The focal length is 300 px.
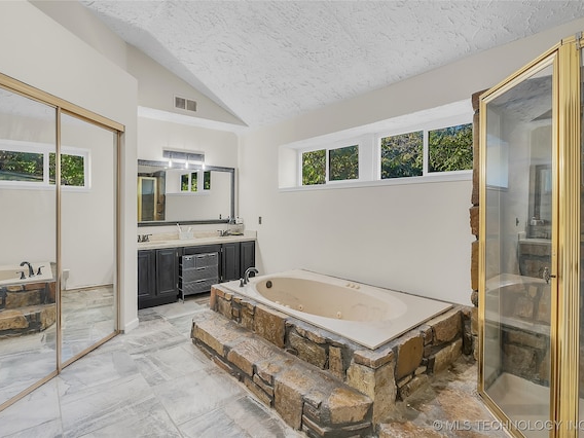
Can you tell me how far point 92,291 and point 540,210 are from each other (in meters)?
3.34

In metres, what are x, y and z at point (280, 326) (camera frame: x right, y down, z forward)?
(-0.09, 0.81, 2.30)

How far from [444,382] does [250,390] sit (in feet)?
4.37

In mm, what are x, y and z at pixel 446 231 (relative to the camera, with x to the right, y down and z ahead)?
(1343, 112, 2644)

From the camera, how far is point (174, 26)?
305 centimetres

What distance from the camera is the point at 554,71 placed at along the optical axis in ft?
4.57

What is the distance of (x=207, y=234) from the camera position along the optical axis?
4.67 metres

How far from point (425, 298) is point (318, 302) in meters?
1.11

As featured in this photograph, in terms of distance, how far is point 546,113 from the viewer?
1.53 metres

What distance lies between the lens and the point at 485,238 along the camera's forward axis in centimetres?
197

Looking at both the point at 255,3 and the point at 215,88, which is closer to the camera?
the point at 255,3

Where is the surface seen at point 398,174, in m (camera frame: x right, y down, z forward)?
(1.16, -0.49, 3.32)

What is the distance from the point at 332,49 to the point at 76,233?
2.71 m

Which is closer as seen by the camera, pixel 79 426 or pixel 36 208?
pixel 79 426

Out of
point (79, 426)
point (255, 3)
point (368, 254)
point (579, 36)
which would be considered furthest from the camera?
point (368, 254)

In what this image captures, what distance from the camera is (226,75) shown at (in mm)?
3588

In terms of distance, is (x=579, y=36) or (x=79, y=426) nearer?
(x=579, y=36)

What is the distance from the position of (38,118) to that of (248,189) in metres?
2.94

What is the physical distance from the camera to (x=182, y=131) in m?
4.41

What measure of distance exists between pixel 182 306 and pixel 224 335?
5.08ft

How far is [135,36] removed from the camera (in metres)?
3.21

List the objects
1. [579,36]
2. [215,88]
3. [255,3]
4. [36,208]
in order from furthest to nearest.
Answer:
[215,88], [255,3], [36,208], [579,36]

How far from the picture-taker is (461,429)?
5.39ft
